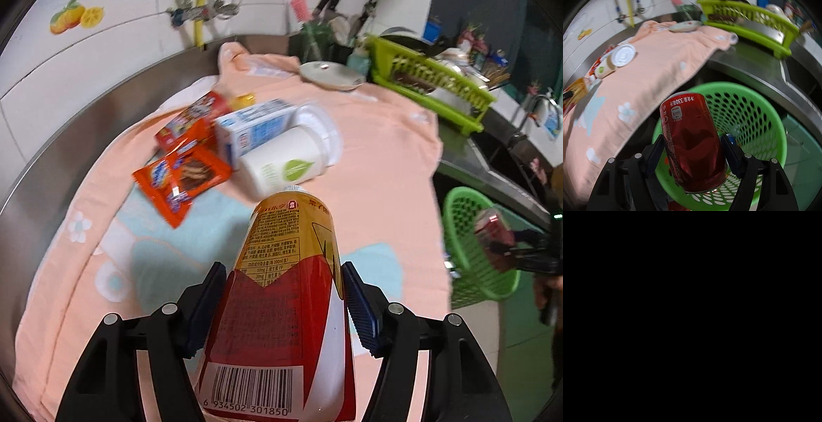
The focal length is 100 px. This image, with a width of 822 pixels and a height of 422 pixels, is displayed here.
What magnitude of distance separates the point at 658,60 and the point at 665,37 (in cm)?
21.7

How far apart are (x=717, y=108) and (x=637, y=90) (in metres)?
0.210

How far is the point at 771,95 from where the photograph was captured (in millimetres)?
183

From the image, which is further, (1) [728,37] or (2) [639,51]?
(2) [639,51]

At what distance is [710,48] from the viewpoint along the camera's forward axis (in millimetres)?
231

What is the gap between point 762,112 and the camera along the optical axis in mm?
197

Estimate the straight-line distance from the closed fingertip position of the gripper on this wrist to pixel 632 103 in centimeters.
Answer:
13.9

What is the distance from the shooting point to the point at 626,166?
0.062 metres

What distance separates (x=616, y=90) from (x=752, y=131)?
1.258ft

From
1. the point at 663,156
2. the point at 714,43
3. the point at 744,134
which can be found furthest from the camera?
the point at 744,134

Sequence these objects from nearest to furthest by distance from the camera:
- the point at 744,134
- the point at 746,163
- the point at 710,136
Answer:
the point at 746,163, the point at 710,136, the point at 744,134

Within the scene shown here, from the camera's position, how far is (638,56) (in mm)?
271

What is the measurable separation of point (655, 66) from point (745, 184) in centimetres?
26.0

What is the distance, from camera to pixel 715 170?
0.078m

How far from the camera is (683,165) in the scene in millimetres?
82

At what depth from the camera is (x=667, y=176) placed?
0.438ft

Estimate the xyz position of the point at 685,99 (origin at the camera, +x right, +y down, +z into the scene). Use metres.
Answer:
(-0.007, -0.012, 0.105)

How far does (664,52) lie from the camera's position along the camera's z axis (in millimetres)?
252

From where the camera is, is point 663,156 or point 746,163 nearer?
point 746,163

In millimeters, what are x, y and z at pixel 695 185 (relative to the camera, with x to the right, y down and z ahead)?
(3, 69, 73)

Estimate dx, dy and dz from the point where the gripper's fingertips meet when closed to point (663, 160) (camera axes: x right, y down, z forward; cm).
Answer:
(-5.2, 5.1, 2.4)

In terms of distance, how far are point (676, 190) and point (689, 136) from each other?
0.361 feet

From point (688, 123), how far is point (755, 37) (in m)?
0.389

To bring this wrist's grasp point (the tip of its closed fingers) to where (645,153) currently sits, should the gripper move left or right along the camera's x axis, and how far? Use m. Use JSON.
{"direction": "left", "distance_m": 0.043}

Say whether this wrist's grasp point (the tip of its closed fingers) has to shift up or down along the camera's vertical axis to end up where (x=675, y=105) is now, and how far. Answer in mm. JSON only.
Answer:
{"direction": "up", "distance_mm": 42}

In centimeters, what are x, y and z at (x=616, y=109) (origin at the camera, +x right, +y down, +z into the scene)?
(-15.8, -0.2, 16.3)

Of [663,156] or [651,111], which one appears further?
[651,111]
